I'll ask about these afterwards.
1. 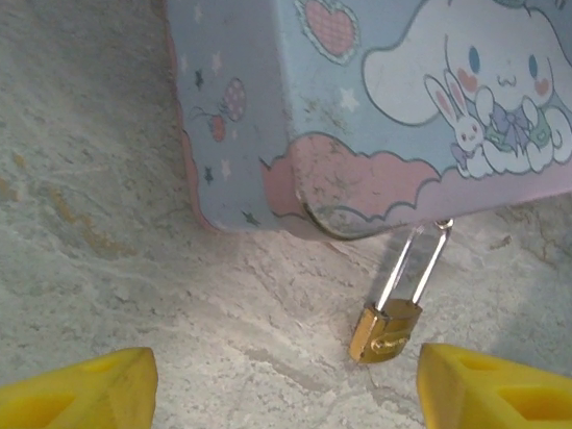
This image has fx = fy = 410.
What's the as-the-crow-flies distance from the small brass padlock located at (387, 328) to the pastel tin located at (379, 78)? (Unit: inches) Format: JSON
{"value_in": 4.4}
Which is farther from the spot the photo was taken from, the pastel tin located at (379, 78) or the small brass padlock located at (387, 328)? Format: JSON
{"value": "small brass padlock"}
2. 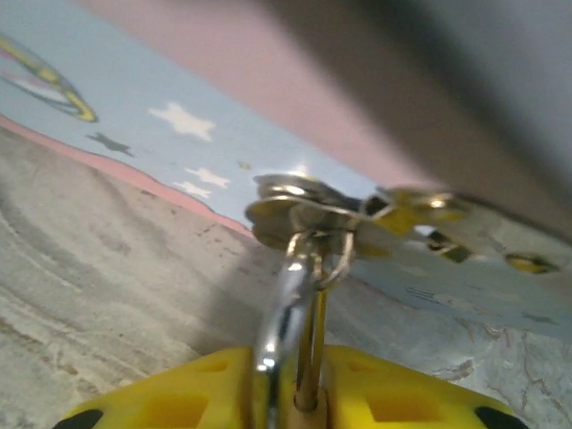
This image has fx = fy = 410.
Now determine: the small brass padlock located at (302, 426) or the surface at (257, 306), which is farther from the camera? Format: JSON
{"value": "surface at (257, 306)"}
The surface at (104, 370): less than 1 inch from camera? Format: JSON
{"value": false}
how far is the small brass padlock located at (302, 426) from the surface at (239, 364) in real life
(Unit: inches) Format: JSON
{"value_in": 0.6}
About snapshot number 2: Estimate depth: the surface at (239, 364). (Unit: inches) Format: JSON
{"value_in": 3.1}
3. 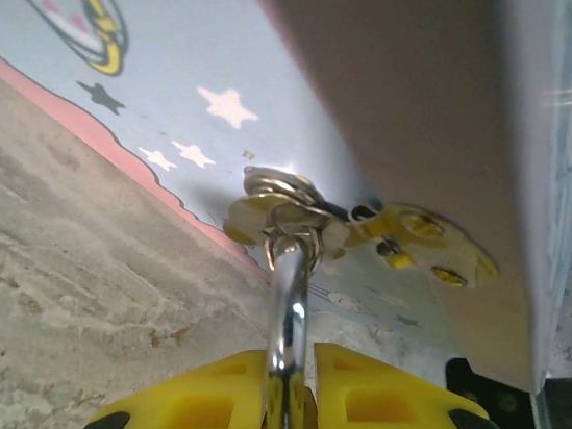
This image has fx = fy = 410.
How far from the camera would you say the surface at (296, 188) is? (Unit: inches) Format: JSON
{"value_in": 2.5}
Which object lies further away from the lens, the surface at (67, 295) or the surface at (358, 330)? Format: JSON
{"value": "surface at (358, 330)"}
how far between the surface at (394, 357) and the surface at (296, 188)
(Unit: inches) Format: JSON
{"value_in": 7.7}
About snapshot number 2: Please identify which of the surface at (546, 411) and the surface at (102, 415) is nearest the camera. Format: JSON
{"value": "surface at (102, 415)"}
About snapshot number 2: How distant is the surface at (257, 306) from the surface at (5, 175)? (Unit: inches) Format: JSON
{"value_in": 2.3}
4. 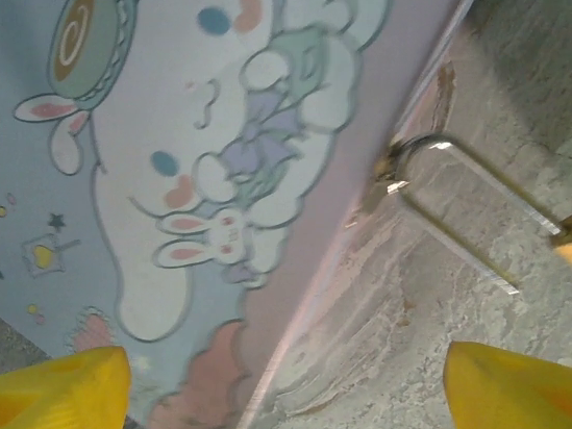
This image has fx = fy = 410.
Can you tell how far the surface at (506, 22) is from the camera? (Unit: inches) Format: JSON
{"value_in": 5.4}
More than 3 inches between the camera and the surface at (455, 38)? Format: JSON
{"value": true}
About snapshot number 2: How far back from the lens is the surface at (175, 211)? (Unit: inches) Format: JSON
{"value_in": 3.4}
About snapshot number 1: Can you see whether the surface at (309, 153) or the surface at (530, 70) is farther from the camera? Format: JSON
{"value": "surface at (530, 70)"}
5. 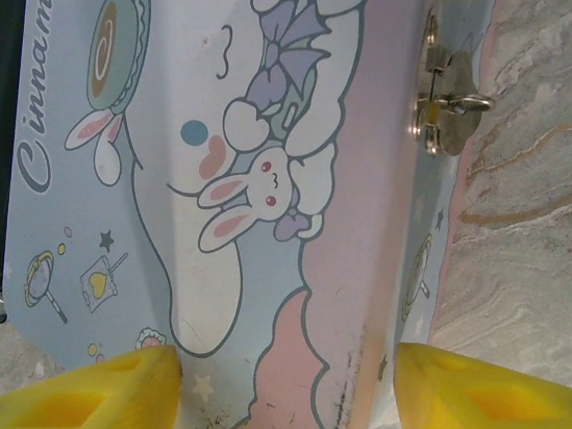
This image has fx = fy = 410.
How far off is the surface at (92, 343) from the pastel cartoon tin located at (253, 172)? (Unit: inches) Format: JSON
{"value_in": 2.9}
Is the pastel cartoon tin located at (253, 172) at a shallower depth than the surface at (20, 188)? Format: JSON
{"value": true}
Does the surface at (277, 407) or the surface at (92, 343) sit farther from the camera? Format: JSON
{"value": "surface at (92, 343)"}
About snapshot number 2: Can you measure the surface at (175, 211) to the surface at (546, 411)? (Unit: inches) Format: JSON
{"value_in": 7.0}
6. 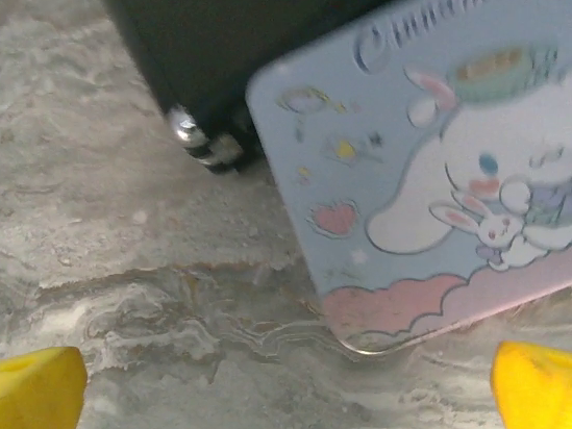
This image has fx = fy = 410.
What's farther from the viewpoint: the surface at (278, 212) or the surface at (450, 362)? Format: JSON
{"value": "surface at (278, 212)"}
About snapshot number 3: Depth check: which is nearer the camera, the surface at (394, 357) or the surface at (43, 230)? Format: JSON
{"value": "surface at (43, 230)"}
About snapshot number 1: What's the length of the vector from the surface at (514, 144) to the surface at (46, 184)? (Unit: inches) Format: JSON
{"value_in": 6.0}
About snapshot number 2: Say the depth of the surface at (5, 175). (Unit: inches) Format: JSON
{"value_in": 2.7}
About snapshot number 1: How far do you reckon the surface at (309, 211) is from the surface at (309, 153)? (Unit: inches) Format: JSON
{"value_in": 0.5}
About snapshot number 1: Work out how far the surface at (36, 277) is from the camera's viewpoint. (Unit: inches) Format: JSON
{"value_in": 4.8}
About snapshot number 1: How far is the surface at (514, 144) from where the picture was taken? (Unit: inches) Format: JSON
{"value_in": 5.4}
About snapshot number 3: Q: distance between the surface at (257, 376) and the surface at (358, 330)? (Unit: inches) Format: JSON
{"value_in": 5.0}
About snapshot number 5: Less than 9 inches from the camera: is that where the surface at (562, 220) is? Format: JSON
{"value": true}
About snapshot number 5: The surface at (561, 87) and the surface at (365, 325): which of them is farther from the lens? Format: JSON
{"value": "surface at (561, 87)"}
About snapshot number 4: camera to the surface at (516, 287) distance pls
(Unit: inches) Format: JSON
{"value_in": 5.8}
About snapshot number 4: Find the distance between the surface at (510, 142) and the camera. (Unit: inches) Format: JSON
{"value_in": 5.6}
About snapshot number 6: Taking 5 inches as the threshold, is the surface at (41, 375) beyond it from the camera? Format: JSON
{"value": false}
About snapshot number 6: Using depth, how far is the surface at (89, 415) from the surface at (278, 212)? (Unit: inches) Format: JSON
{"value_in": 6.3}
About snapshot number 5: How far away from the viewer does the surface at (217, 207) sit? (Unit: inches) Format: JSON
{"value_in": 3.5}
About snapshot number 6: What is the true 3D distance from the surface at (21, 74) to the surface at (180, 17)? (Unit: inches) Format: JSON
{"value_in": 8.7}
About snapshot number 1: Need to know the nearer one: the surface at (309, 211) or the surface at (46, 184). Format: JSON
{"value": "surface at (309, 211)"}
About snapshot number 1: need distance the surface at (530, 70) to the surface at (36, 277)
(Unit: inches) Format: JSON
{"value_in": 7.1}
